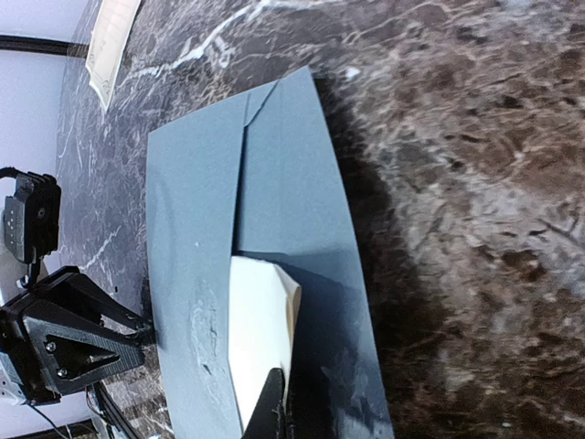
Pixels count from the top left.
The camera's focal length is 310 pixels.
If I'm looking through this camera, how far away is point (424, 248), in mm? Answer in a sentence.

The z-distance from the camera to point (424, 248) is 72 mm.

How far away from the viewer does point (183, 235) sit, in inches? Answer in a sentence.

The camera is separated from point (183, 235) by 5.7 in.

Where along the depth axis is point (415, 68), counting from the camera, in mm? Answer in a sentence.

Looking through the camera, point (415, 68) is about 70 mm away.

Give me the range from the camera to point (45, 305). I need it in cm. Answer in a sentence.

Point (45, 305) lies at roughly 15.2 cm from the camera.

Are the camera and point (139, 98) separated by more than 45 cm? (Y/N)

N

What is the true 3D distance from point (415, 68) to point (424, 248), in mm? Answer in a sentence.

Measured point to point, point (415, 68) and point (424, 248) are 46 mm apart.

